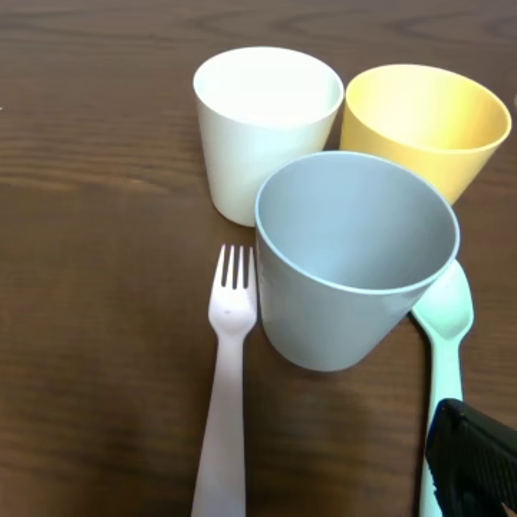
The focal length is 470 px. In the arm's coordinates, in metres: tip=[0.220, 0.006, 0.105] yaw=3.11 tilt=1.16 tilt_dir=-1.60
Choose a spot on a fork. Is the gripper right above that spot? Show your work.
Fork: at (219, 458)
Going straight down, the gripper lands: below the picture
Gap right in the picture ≈ 0.009 m
Gap up in the picture ≈ 0.028 m
Picture right, in the arm's axes = (cos(yaw), sin(yaw)) = (cos(3.11), sin(3.11)) = (-1.000, 0.032)
Picture up, in the arm's axes = (-sin(yaw), cos(yaw)) = (-0.032, -1.000)
Move = gap right × picture right + gap up × picture up = 0.009 × (-1.000, 0.032) + 0.028 × (-0.032, -1.000) = (-0.010, -0.028) m
New position = tip + move = (0.220, 0.006) + (-0.010, -0.028) = (0.210, -0.022) m
Distance to move = √((-0.010)² + (-0.028)²) = 0.030 m
Lined up (within 0.02 m)? 0.030 ≥ 0.02, so no
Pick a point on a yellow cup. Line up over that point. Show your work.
Yellow cup: at (427, 119)
Going straight down, the gripper lands: below the picture
Gap right in the picture ≈ 0.126 m
Gap up in the picture ≈ 0.190 m
Picture right, in the arm's axes = (cos(yaw), sin(yaw)) = (cos(3.11), sin(3.11)) = (-1.000, 0.032)
Picture up, in the arm's axes = (-sin(yaw), cos(yaw)) = (-0.032, -1.000)
Move = gap right × picture right + gap up × picture up = 0.126 × (-1.000, 0.032) + 0.190 × (-0.032, -1.000) = (-0.132, -0.186) m
New position = tip + move = (0.220, 0.006) + (-0.132, -0.186) = (0.088, -0.180) m
Distance to move = √((-0.132)² + (-0.186)²) = 0.228 m
Lined up to begin with (within 0.02 m)? 0.228 ≥ 0.02, so no
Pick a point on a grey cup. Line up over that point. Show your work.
Grey cup: at (356, 223)
Going straight down, the gripper lands: below the picture
Gap right in the picture ≈ 0.073 m
Gap up in the picture ≈ 0.118 m
Picture right, in the arm's axes = (cos(yaw), sin(yaw)) = (cos(3.11), sin(3.11)) = (-1.000, 0.032)
Picture up, in the arm's axes = (-sin(yaw), cos(yaw)) = (-0.032, -1.000)
Move = gap right × picture right + gap up × picture up = 0.073 × (-1.000, 0.032) + 0.118 × (-0.032, -1.000) = (-0.077, -0.116) m
New position = tip + move = (0.220, 0.006) + (-0.077, -0.116) = (0.143, -0.110) m
Distance to move = √((-0.077)² + (-0.116)²) = 0.139 m
Lined up to begin with (within 0.02 m)? 0.139 ≥ 0.02, so no
